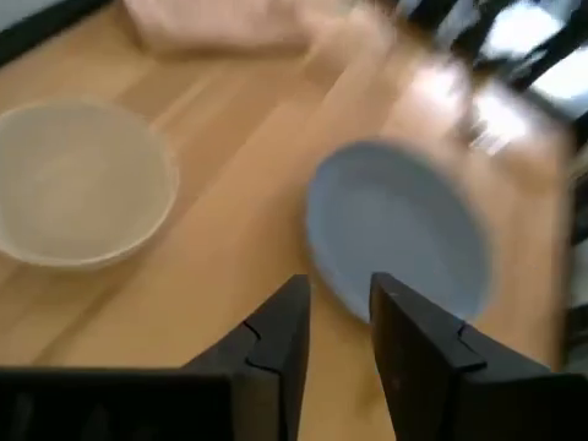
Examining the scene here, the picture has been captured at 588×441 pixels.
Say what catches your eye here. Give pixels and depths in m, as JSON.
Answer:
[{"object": "bowl", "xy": [65, 181], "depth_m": 0.376}, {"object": "plate", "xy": [402, 239], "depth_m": 0.494}]

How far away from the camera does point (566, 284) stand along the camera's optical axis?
569 millimetres

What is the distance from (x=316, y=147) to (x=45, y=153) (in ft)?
0.980

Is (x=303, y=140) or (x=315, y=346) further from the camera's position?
(x=303, y=140)

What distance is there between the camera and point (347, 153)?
497 millimetres

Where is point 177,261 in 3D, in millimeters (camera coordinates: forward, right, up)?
(380, -112, -39)

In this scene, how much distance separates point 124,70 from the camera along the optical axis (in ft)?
1.508

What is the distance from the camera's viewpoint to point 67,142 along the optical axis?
39.1 centimetres

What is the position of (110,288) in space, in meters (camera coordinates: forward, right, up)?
(0.349, -0.161, -0.060)

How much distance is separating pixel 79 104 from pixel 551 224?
675 millimetres

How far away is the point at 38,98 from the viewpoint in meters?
0.406

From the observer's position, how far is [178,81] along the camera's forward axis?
1.578 feet

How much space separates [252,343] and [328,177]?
16.53 inches

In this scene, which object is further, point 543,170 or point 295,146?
point 543,170

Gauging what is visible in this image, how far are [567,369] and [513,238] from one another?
0.185 metres

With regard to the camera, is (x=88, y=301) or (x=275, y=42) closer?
(x=88, y=301)

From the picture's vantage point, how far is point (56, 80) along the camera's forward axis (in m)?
0.423

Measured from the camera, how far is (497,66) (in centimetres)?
76.8
